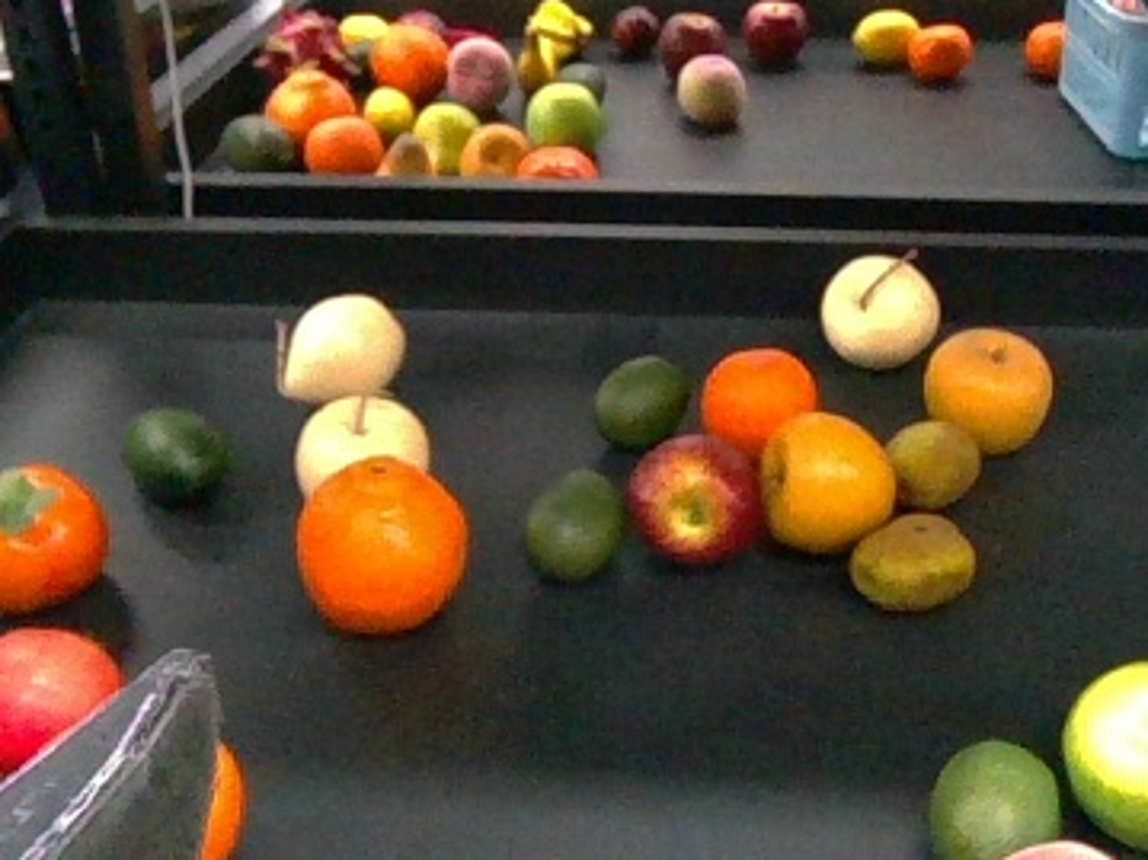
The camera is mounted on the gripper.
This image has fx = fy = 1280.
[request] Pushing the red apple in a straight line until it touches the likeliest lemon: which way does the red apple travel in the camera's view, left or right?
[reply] right
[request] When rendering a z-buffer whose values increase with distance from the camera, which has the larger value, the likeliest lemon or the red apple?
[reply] the likeliest lemon
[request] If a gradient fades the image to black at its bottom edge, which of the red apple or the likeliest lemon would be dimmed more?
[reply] the red apple
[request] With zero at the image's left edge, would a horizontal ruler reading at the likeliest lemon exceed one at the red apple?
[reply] yes
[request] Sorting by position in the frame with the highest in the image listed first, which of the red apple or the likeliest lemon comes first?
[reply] the likeliest lemon
